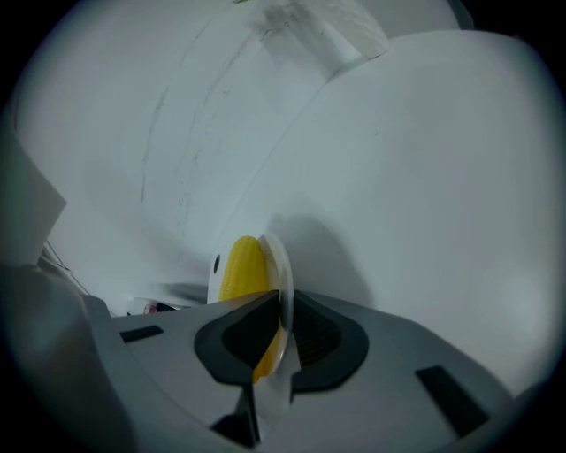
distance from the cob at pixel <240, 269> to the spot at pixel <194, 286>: 89.5 centimeters
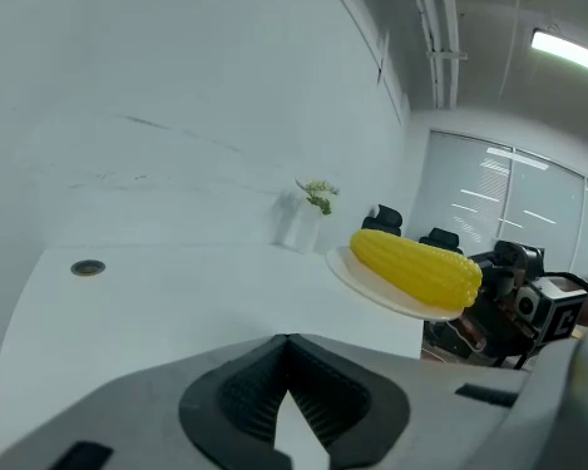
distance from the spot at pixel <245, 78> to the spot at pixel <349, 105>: 74.9 centimeters
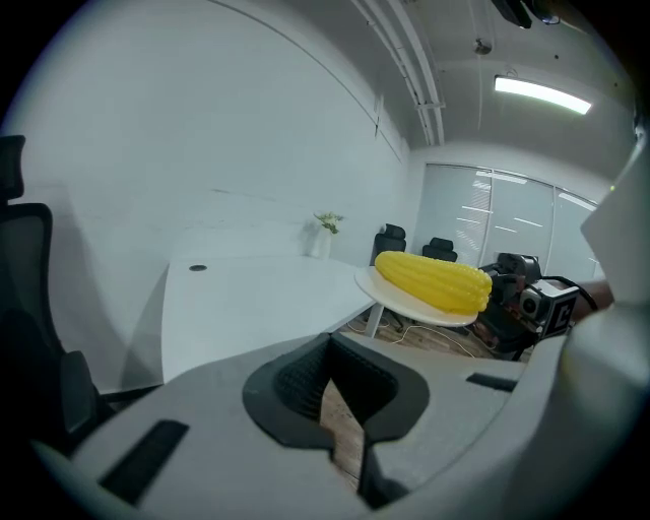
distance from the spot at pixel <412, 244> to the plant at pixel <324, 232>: 220.6 centimeters
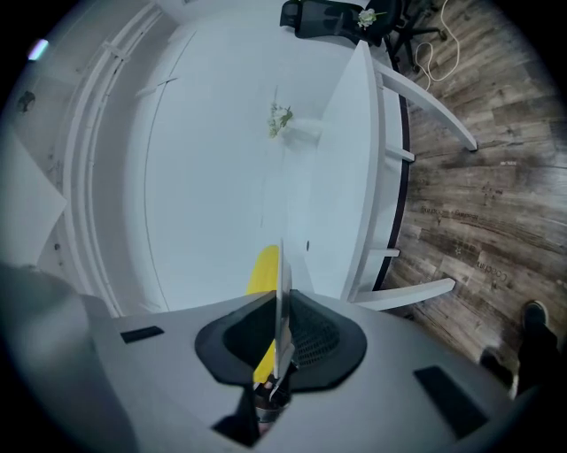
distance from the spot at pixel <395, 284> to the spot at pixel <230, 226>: 141.4 centimeters
